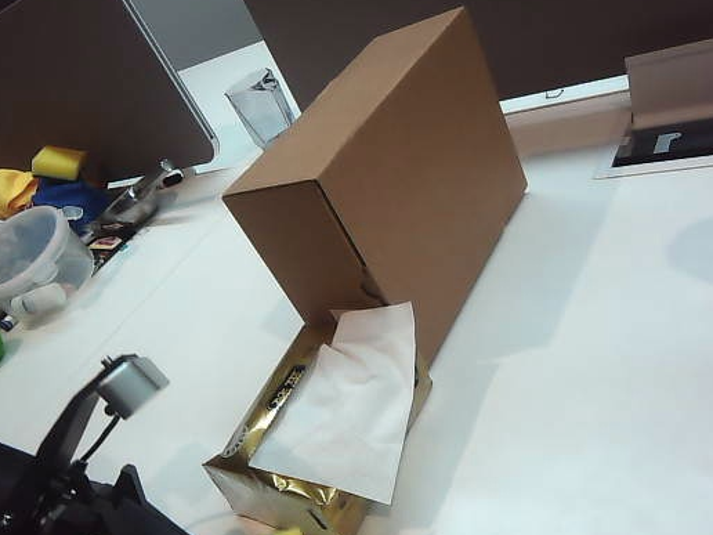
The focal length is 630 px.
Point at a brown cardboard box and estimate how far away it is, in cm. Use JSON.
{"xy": [391, 187], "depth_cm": 41.9}
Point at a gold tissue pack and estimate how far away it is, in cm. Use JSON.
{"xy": [310, 463], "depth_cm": 37.0}
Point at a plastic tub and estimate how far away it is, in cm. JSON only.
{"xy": [25, 256], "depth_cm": 92.6}
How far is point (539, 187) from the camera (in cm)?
58.2
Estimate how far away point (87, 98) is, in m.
1.00
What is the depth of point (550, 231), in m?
0.53
